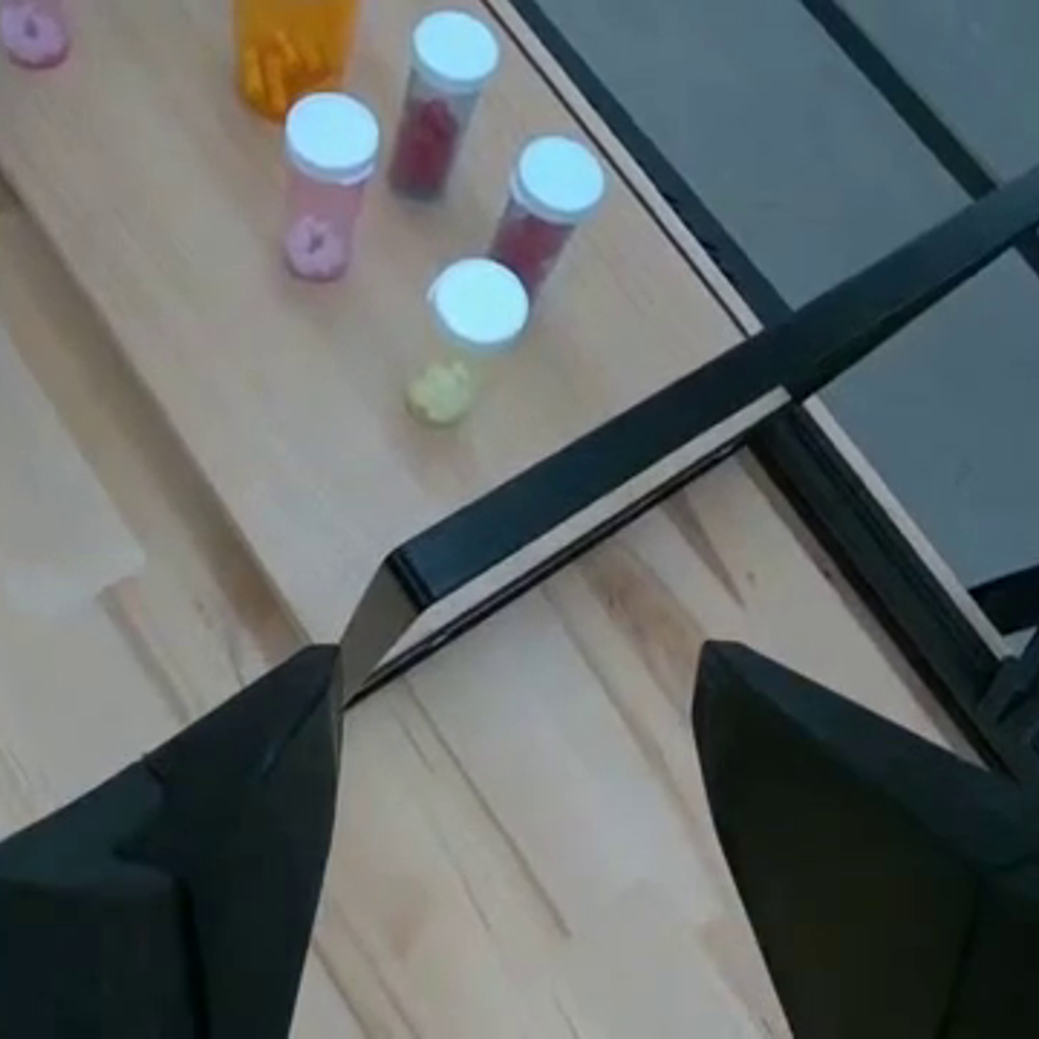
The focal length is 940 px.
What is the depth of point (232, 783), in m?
0.070
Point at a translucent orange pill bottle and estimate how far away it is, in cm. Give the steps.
Location: (287, 73)
Opposite edges: (238, 59), (344, 59)
Span in the image = 344 - 238 = 106 px
Real span ≈ 3.7 cm
Depth = focal length × real span / span in the image = 940 × 3.7 / 106 = 32.8 cm
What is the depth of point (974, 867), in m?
0.061
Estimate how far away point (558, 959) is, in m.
0.306
